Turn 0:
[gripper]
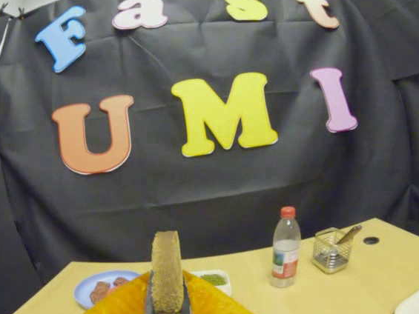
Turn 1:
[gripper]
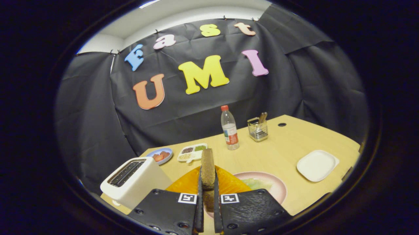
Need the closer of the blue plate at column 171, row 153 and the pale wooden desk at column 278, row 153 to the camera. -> The pale wooden desk
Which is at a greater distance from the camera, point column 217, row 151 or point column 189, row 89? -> Point column 189, row 89
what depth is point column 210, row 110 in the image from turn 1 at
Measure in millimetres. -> 810 mm
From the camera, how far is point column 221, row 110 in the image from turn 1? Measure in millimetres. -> 818 mm
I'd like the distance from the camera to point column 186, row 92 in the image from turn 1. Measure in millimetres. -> 781 mm
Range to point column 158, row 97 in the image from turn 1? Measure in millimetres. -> 763 mm
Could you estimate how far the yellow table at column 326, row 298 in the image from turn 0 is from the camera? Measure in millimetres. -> 388 mm
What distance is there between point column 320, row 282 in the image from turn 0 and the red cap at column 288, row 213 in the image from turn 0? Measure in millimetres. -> 239 mm
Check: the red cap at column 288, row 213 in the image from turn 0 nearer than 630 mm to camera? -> Yes
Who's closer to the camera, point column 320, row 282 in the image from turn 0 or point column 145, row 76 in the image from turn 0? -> Point column 320, row 282 in the image from turn 0
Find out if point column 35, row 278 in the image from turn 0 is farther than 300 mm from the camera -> Yes
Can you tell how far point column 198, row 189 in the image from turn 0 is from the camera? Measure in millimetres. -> 824 mm
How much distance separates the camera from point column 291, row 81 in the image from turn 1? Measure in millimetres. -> 749 mm
